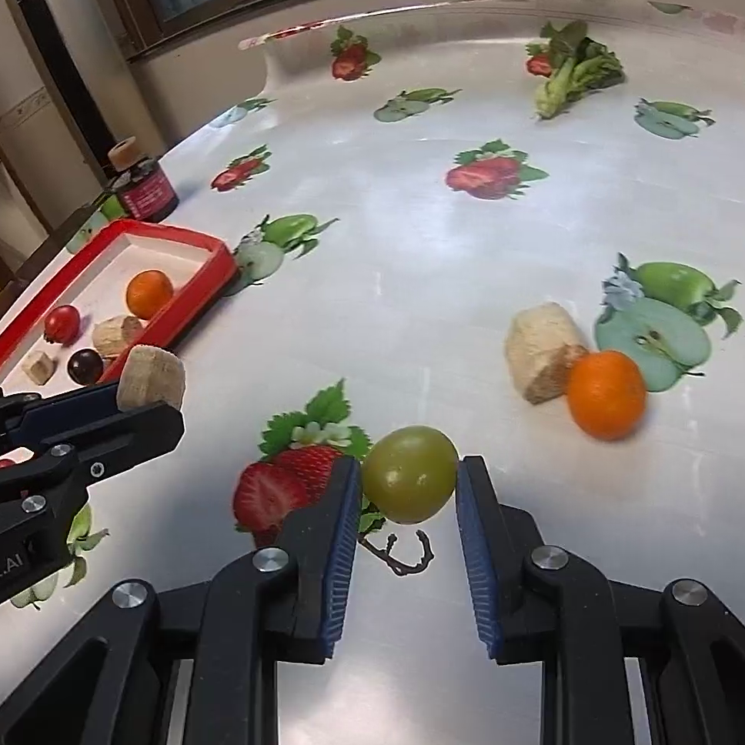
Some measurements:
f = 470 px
The real-world width of the green grape near (410, 474) is close to 27 millimeters.
